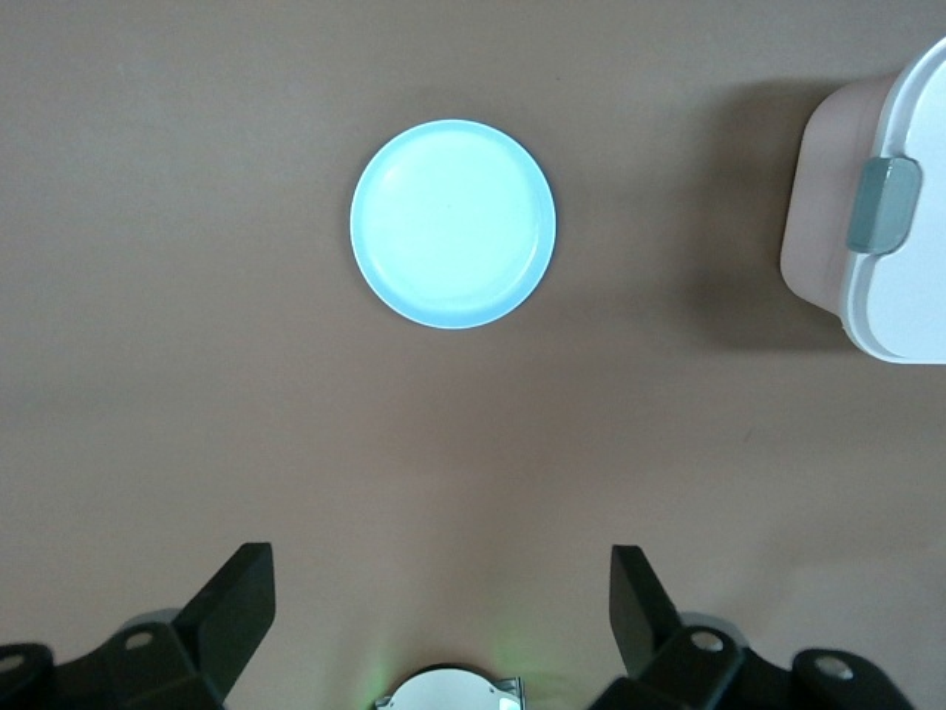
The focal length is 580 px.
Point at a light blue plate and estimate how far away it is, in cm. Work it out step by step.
Position in the image: (451, 206)
Endpoints: (453, 120), (453, 327)
Size in the image = 327 - 120 = 207 px
Physical size ≈ 18.5 cm
Depth = focal length * physical size / size in the image = 580 * 18.5 / 207 = 51.8 cm
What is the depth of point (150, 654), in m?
0.100
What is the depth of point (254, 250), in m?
0.530
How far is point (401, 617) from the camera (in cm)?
67.9
